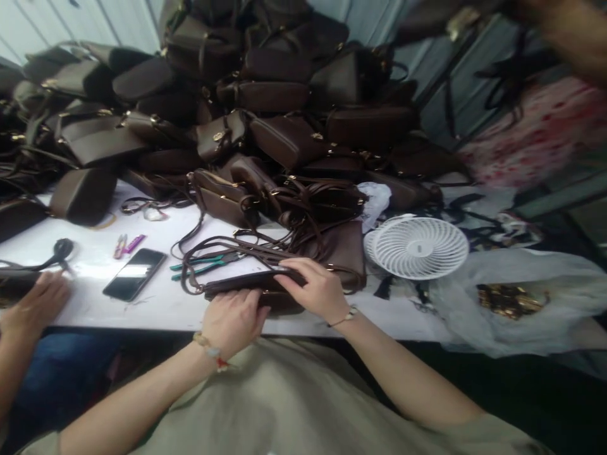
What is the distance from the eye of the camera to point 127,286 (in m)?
0.39

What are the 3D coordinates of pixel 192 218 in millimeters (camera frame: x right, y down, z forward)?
(-345, -39, 568)

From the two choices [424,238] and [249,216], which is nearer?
[424,238]

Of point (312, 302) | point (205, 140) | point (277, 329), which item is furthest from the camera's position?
point (205, 140)

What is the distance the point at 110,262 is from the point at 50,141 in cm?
53.2

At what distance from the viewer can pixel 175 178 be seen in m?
0.58

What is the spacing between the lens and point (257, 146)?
58.3 centimetres

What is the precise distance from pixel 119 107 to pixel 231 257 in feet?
2.77

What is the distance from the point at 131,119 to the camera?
1.631 feet

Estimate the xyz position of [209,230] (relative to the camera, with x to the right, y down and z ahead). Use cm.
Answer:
(-27.2, 1.2, 54.3)

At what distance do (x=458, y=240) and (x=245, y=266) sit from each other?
44.4 centimetres

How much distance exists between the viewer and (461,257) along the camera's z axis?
45.2 centimetres

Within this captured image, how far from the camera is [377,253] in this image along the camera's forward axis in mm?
439

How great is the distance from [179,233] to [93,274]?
0.24 metres

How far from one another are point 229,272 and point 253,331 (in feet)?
0.71

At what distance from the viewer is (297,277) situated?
0.33m

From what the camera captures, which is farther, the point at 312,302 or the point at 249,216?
the point at 249,216

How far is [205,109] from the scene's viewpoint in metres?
0.70

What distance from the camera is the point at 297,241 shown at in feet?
1.73

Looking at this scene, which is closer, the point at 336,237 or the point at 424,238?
the point at 424,238

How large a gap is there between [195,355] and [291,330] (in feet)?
0.79

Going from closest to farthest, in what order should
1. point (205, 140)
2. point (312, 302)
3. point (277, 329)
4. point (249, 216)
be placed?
point (312, 302) < point (277, 329) < point (249, 216) < point (205, 140)

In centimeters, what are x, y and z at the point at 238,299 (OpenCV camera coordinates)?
(-10.5, 15.5, 30.7)
